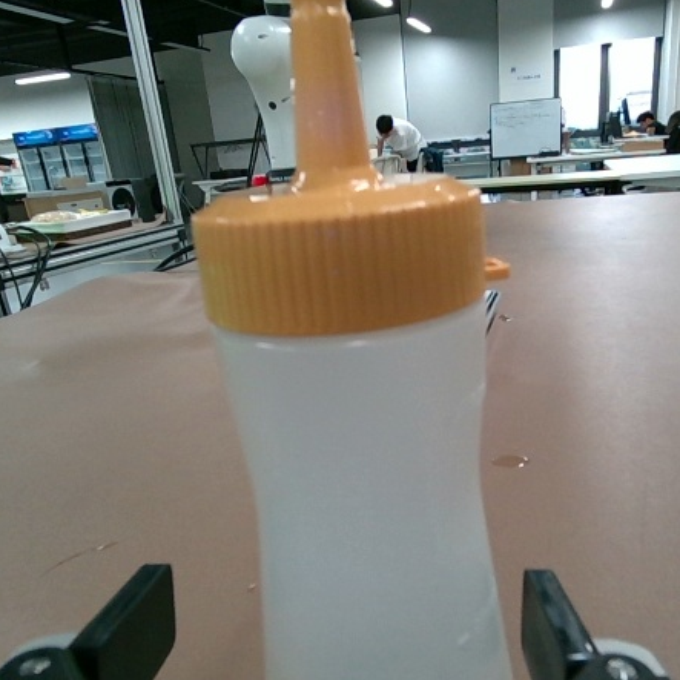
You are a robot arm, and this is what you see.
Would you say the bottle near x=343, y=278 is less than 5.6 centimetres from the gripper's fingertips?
No
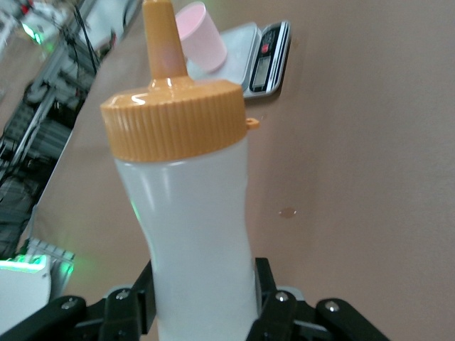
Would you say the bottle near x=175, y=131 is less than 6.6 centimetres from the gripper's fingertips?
No
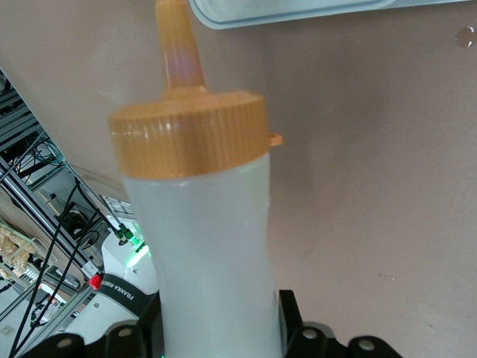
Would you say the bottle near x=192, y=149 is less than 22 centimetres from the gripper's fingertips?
Yes
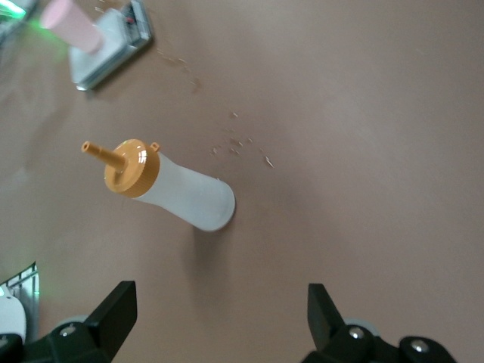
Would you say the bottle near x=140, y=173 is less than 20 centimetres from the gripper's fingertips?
Yes
